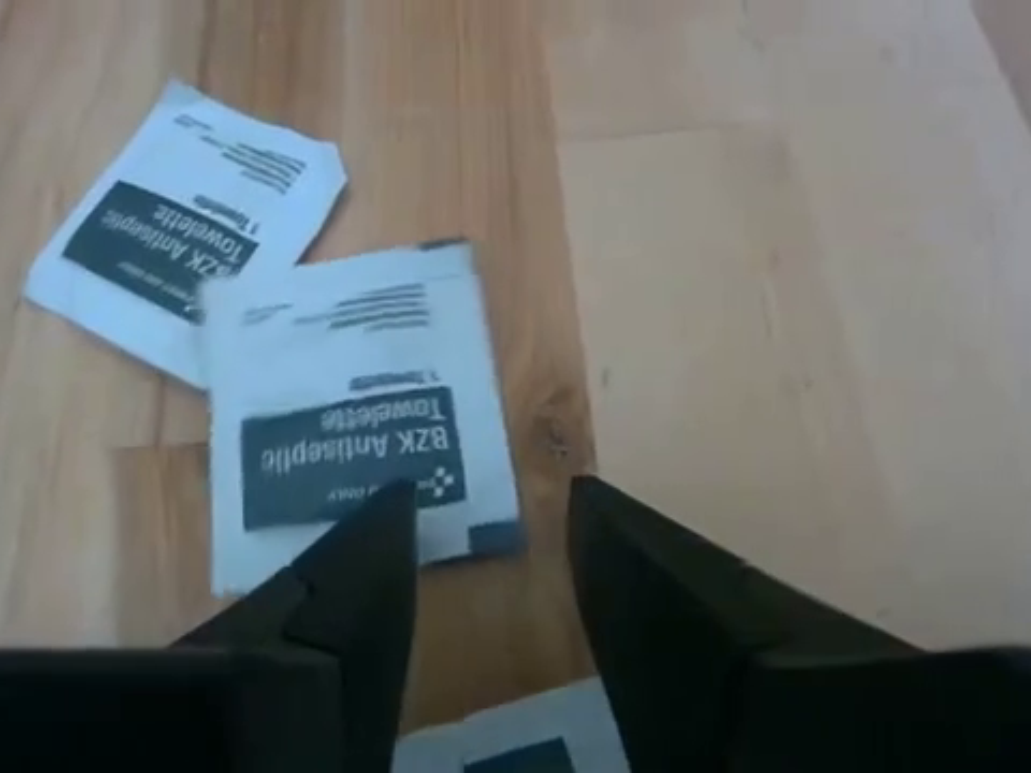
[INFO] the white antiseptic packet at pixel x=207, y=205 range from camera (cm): 13.6
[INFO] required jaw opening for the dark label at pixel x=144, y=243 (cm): 2.0
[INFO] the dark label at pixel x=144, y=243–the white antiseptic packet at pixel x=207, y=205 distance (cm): 1.4
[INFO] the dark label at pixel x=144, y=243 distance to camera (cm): 13.4
